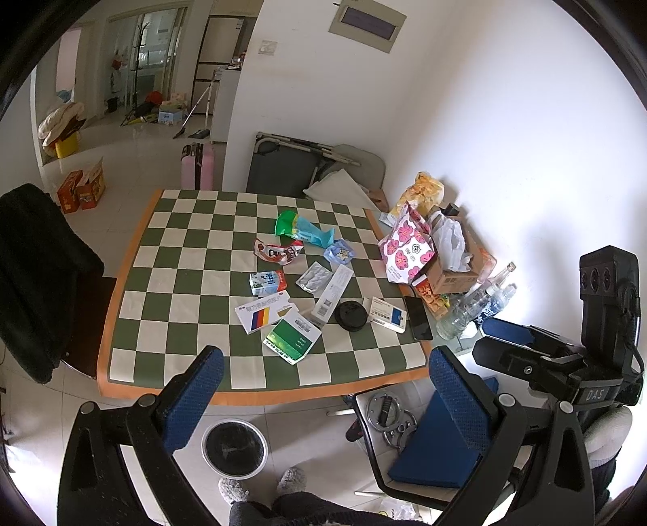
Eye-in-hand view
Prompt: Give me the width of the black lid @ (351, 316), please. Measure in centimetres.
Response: about 9.2 cm

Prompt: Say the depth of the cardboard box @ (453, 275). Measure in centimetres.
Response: about 71.8 cm

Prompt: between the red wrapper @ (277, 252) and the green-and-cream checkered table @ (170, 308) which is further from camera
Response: the red wrapper

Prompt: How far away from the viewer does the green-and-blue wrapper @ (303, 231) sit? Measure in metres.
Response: about 0.769 m

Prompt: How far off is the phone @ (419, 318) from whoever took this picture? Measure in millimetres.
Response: about 741 mm

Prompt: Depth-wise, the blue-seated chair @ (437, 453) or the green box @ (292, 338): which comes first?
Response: the green box

